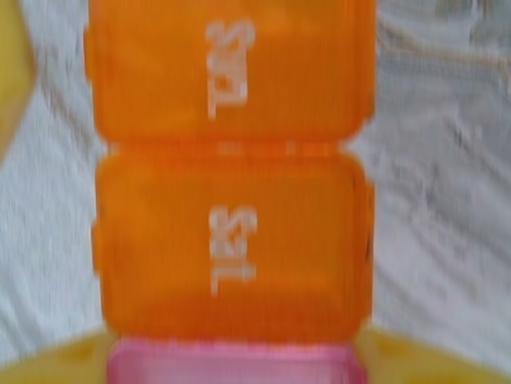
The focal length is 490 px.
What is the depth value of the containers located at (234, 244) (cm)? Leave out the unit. 7.0
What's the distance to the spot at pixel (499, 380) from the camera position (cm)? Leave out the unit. 7.2
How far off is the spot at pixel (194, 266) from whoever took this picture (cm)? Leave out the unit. 7.1
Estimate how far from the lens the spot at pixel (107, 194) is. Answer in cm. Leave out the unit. 7.1
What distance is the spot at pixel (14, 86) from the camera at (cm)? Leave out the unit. 6.2
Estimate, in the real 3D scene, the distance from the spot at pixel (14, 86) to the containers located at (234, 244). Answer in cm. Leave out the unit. 3.6
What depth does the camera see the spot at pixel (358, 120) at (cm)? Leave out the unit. 6.7
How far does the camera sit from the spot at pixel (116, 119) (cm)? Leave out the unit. 7.0
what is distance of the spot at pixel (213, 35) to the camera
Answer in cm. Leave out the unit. 6.6
